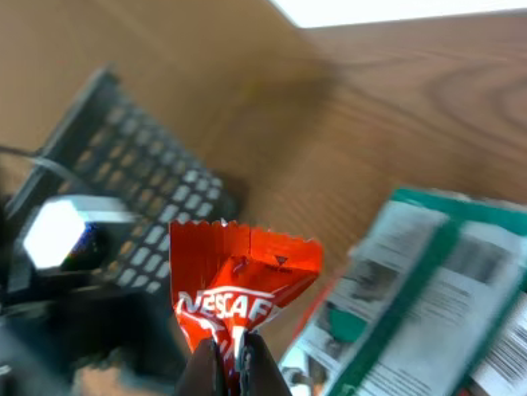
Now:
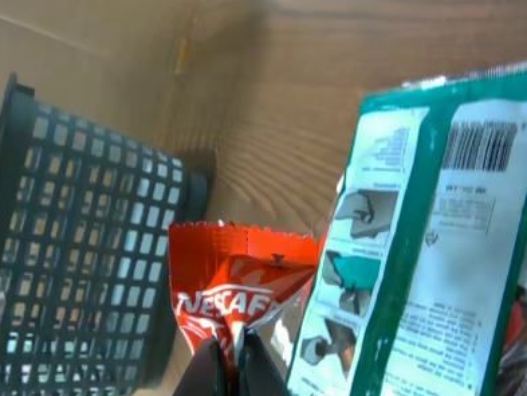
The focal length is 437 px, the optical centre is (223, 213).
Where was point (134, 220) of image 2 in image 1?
[163, 219]
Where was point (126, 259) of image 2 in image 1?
[144, 250]
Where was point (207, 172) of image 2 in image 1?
[238, 199]
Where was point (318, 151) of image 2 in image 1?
[344, 216]
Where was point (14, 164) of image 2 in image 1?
[81, 138]
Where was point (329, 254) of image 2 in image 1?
[327, 304]
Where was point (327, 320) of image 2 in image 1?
[309, 357]
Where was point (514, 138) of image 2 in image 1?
[505, 263]
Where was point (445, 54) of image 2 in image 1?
[474, 176]
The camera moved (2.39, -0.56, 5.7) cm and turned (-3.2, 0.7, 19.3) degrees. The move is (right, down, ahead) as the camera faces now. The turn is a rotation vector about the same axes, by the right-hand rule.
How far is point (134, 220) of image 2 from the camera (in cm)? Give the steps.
In image 1: (163, 219)
Lens distortion: small
With the camera's turn undone = (163, 219) rotated by (3.2, -0.7, -19.3) degrees = (159, 215)
Disparity in x = 159 - 134 = 25 px
Pixels from centre = 159 - 223 = -64 px
Depth = (focal length * move right - pixels from centre * move ahead) / disparity = (437 * 2.39 - (-64) * 5.7) / 25 = (1044.43 - (-364.8)) / 25 = 1409.23 / 25 = 56.4 cm
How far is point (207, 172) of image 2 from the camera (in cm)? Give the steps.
In image 1: (238, 199)
Lens distortion: small
With the camera's turn undone = (238, 199) rotated by (3.2, -0.7, -19.3) degrees = (223, 172)
Disparity in x = 223 - 207 = 16 px
Pixels from centre = 223 - 223 = 0 px
Depth = (focal length * move right - pixels from centre * move ahead) / disparity = (437 * 2.39 - 0 * 5.7) / 16 = (1044.43 - 0) / 16 = 1044.43 / 16 = 65.3 cm
